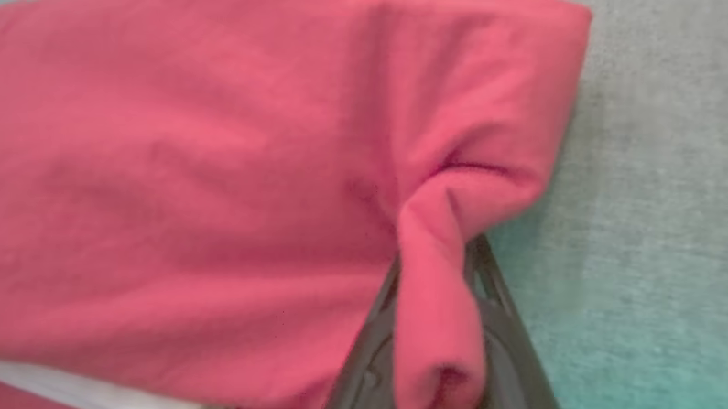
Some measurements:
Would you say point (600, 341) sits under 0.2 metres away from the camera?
Yes.

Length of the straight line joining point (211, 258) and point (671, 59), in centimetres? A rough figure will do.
Roughly 14 centimetres.

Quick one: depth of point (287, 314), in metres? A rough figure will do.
Somewhere near 0.10 metres.

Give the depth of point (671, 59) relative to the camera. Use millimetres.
Somewhere near 127 millimetres.

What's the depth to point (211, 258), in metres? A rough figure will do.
Its depth is about 0.11 metres.

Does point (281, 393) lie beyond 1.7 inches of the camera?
Yes.

